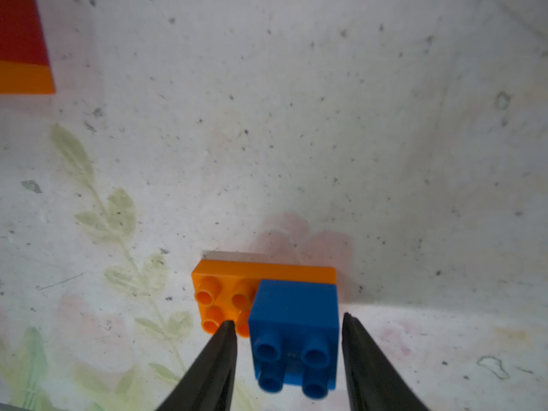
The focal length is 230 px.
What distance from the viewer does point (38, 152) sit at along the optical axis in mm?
108

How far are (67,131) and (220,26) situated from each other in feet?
0.254

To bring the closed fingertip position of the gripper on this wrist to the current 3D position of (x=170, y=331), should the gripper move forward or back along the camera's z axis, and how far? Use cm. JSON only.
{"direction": "forward", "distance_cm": 4.3}

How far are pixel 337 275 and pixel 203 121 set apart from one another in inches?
3.21

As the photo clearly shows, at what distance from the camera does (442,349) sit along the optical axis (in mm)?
107

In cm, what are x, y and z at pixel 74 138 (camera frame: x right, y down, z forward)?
(-8.3, -2.6, 10.1)

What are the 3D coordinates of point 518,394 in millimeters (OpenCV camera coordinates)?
(121, 87, 108)

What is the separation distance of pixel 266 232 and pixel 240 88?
0.176ft

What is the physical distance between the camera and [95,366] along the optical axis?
16.9cm

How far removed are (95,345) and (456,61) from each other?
0.231m

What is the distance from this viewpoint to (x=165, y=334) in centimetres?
14.1

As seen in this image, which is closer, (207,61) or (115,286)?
(207,61)

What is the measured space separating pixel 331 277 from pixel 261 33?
0.088 m

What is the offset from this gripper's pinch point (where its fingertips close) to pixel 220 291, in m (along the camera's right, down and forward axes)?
(-0.030, -0.013, 0.009)

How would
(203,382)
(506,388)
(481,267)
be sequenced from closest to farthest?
(203,382)
(481,267)
(506,388)

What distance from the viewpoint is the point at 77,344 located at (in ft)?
0.530

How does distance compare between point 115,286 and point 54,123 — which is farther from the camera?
point 115,286

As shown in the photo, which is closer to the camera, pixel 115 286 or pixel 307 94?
pixel 307 94

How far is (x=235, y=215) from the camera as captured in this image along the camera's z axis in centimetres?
10.1

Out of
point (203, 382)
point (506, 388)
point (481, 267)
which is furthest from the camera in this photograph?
point (506, 388)

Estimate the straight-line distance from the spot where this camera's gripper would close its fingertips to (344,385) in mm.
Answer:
66

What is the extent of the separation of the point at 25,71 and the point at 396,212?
141 millimetres

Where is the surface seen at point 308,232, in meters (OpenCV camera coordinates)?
(0.015, 0.011, 0.097)

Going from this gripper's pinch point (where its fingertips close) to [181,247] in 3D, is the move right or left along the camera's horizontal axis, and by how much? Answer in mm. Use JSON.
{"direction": "left", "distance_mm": 50}

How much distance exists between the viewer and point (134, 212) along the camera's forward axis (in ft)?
0.362

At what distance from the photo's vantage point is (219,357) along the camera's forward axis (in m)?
0.076

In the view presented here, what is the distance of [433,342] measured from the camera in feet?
0.349
